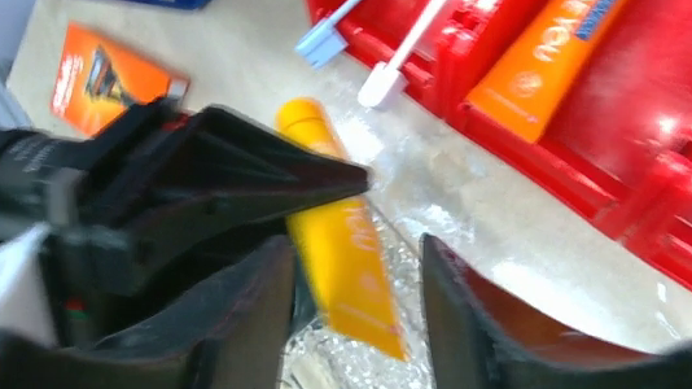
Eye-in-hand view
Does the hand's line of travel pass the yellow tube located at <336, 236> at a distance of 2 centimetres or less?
no
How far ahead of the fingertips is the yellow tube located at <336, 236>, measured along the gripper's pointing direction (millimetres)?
about 32 millimetres
